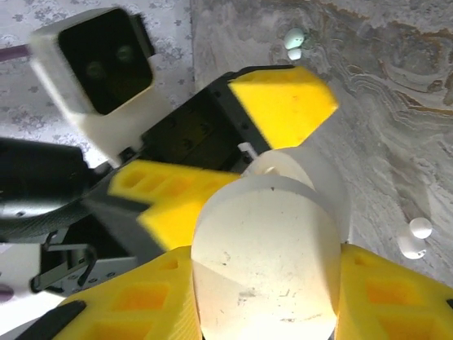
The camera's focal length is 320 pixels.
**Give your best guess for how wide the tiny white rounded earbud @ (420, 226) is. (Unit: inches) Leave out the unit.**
0.5

